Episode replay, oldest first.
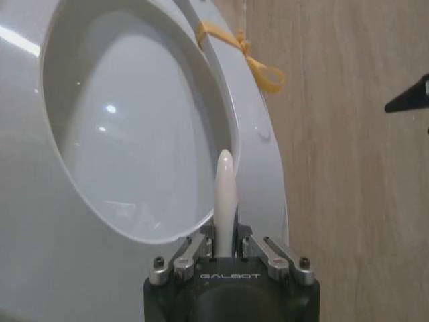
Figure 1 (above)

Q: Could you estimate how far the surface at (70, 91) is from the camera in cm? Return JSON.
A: {"estimate_cm": 26.3}
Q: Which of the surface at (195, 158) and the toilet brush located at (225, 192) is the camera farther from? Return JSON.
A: {"estimate": "surface at (195, 158)"}
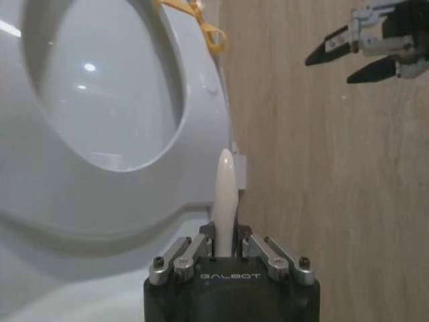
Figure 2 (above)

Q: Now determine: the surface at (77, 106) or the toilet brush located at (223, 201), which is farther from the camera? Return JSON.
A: {"estimate": "surface at (77, 106)"}
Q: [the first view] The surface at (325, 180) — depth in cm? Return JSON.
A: {"estimate_cm": 55.7}
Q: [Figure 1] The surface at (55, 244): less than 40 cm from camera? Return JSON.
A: {"estimate": true}
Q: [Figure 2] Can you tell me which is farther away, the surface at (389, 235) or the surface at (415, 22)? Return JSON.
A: {"estimate": "surface at (389, 235)"}
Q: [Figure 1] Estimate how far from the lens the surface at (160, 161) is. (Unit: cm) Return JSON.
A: {"estimate_cm": 30.7}
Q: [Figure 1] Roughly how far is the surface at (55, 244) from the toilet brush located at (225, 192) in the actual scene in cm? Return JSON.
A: {"estimate_cm": 13.9}
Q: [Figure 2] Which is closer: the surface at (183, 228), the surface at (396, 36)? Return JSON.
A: {"estimate": "surface at (396, 36)"}
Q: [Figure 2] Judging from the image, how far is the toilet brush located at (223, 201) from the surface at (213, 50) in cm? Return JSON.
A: {"estimate_cm": 30.7}
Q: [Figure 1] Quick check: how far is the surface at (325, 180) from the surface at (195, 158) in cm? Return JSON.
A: {"estimate_cm": 38.8}
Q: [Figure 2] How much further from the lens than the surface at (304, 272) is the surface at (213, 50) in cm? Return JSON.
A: {"estimate_cm": 30.5}
